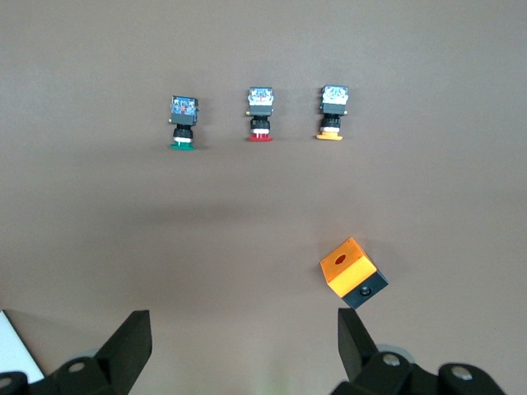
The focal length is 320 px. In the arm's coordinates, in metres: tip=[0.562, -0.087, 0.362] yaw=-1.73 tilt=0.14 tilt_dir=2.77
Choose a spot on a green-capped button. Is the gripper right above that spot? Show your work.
Green-capped button: at (182, 124)
Spot straight below the gripper: (263, 179)
Offset right in the image ≈ -0.119 m
Offset up in the image ≈ 0.089 m
Image right, in the arm's axes = (cos(yaw), sin(yaw)) = (cos(-1.73), sin(-1.73)) = (-0.159, -0.987)
Image up, in the arm's axes = (-sin(yaw), cos(yaw)) = (0.987, -0.159)
Move = offset right * image right + offset up * image up = -0.119 * (-0.159, -0.987) + 0.089 * (0.987, -0.159) = (0.107, 0.103) m
Goal = tip + move = (0.562, -0.087) + (0.107, 0.103) = (0.669, 0.016) m
Length of the move = sqrt(0.107^2 + 0.103^2) = 0.149 m
Lined up (within 0.02 m)? 0.149 >= 0.02, so no
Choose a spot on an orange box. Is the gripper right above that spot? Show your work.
Orange box: at (352, 273)
Spot straight below the gripper: (263, 179)
Offset right in the image ≈ 0.135 m
Offset up in the image ≈ -0.132 m
Image right, in the arm's axes = (cos(yaw), sin(yaw)) = (cos(-1.73), sin(-1.73)) = (-0.159, -0.987)
Image up, in the arm's axes = (-sin(yaw), cos(yaw)) = (0.987, -0.159)
Move = offset right * image right + offset up * image up = 0.135 * (-0.159, -0.987) + (-0.132) * (0.987, -0.159) = (-0.152, -0.112) m
Goal = tip + move = (0.562, -0.087) + (-0.152, -0.112) = (0.410, -0.199) m
Length of the move = sqrt((-0.152)^2 + (-0.112)^2) = 0.189 m
Lined up (within 0.02 m)? 0.189 >= 0.02, so no
